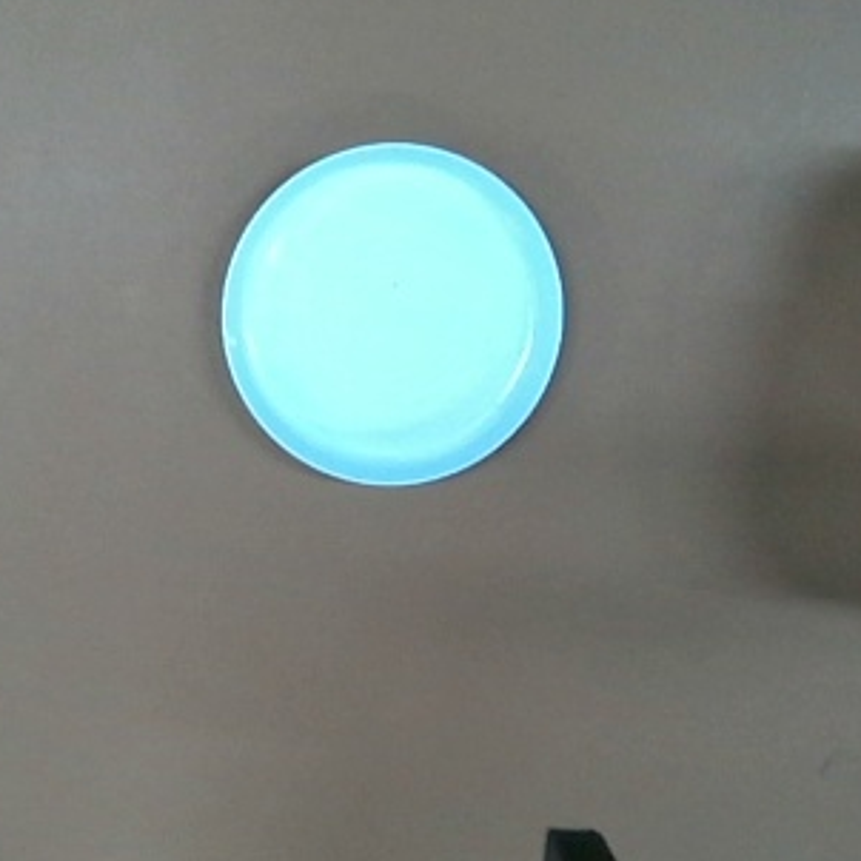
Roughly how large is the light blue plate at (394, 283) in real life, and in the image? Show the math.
Physical size ≈ 18.5 cm
Opposite edges: (393, 143), (393, 483)
Apparent size = 483 − 143 = 340 px
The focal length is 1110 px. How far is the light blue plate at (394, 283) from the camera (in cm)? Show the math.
Distance from the camera = focal length × physical size ÷ apparent size = 1110 × 18.5 ÷ 340 = 60.4 cm
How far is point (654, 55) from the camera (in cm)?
59.5
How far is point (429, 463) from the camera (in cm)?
62.4
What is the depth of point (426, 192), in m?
0.602
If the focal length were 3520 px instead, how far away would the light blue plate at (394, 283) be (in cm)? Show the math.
Distance from the camera = focal length × physical size ÷ apparent size = 3520 × 18.5 ÷ 340 = 191.5 cm
